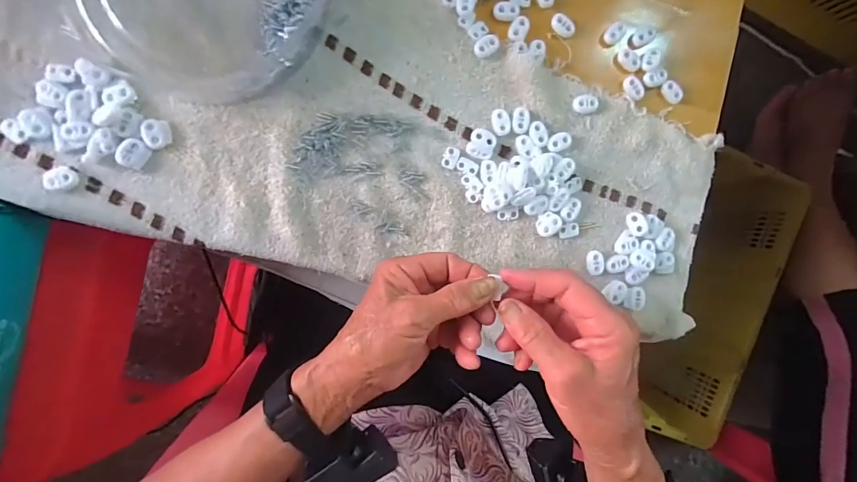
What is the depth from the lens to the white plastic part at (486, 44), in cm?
34.6
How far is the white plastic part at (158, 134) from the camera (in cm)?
31.0
